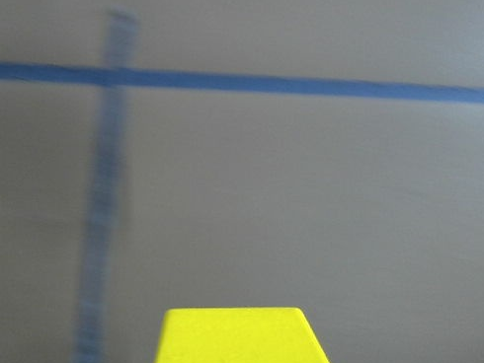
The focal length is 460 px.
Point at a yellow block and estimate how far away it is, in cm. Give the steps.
Position in the image: (223, 352)
Edge pixels: (157, 353), (324, 353)
Apparent size = 324 - 157 = 167 px
Physical size ≈ 4.9 cm
Depth = focal length × physical size / apparent size = 460 × 4.9 / 167 = 13.5 cm
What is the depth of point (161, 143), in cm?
26.9
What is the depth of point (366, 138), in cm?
29.0
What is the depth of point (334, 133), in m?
0.286
